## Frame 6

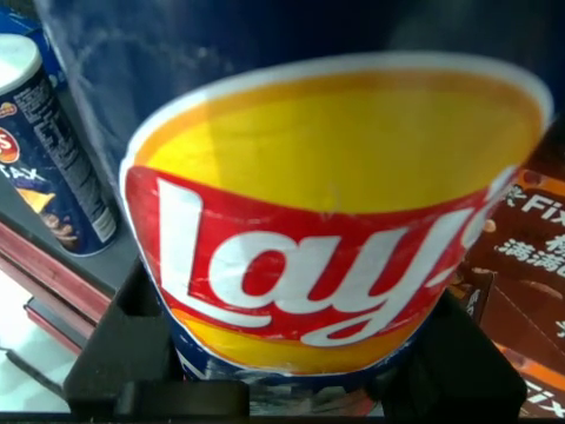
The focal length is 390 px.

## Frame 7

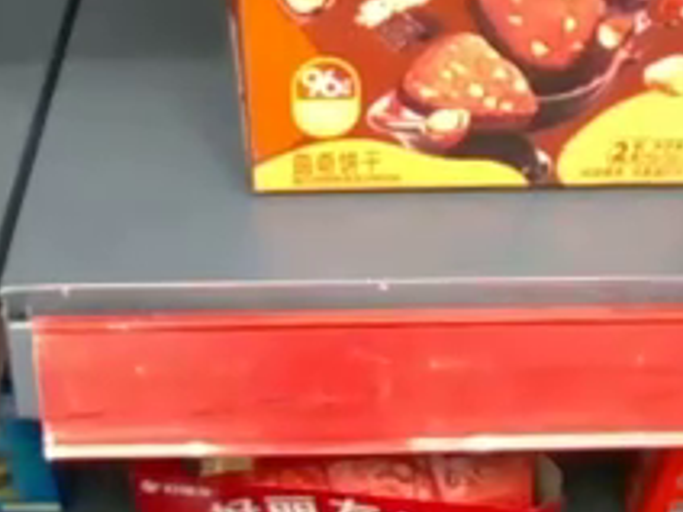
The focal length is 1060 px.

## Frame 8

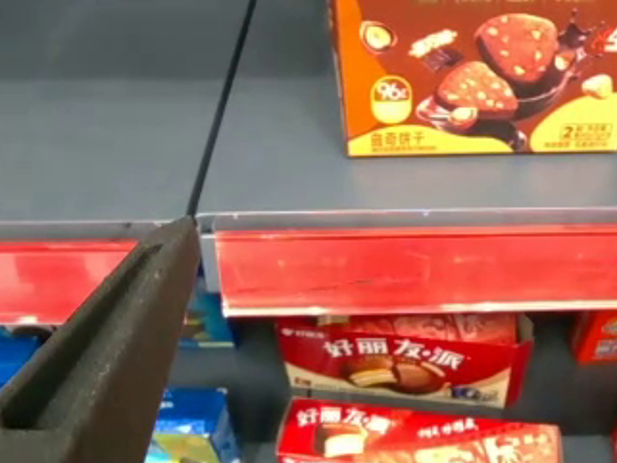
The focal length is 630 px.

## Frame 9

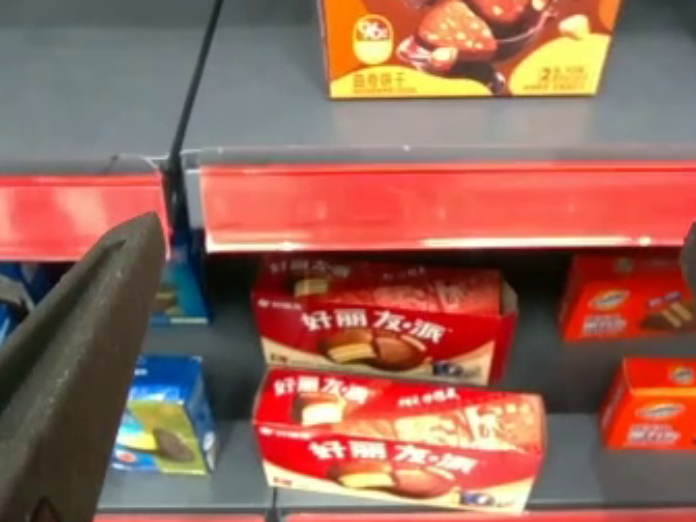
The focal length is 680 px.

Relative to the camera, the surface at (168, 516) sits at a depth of 25 inches.
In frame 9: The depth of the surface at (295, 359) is 28 inches.
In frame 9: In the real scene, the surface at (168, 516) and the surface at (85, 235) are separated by 15 inches, point to point.
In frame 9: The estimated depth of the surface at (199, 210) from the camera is 13 inches.
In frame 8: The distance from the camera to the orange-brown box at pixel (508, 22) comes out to 10 inches.
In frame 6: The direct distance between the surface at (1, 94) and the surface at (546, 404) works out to 14 inches.
